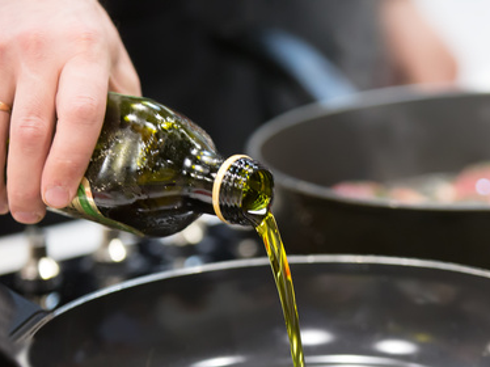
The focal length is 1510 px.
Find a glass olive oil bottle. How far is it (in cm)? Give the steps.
Pixel: (165, 174)
Edges: (92, 159), (270, 195)
Span in the image = sqrt((270 - 92)**2 + (195 - 159)**2) = 182 px
Real span ~ 8.9 cm
Distance = focal length * real span / span in the image = 1510 * 8.9 / 182 = 73.8 cm
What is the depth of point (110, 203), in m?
0.744
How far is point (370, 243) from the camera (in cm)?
86.3
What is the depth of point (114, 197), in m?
0.743
